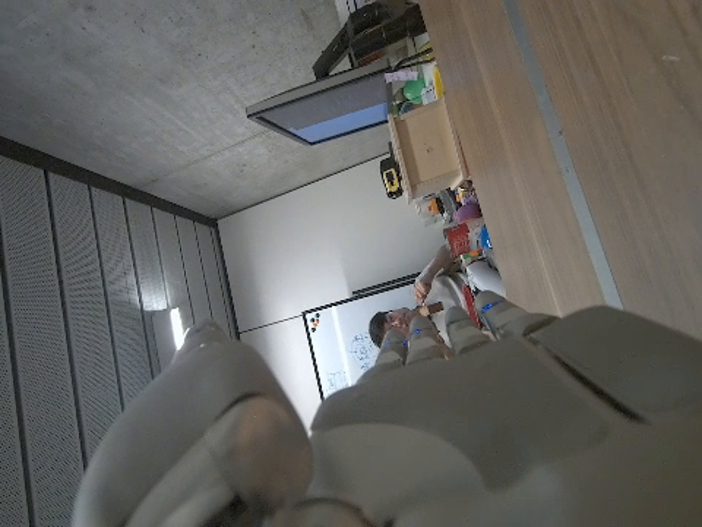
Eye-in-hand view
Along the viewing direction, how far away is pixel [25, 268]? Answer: About 119.9cm.
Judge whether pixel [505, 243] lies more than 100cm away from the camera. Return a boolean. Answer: False
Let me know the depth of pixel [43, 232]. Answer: About 130.0cm.
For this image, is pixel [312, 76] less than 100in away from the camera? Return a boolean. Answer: True
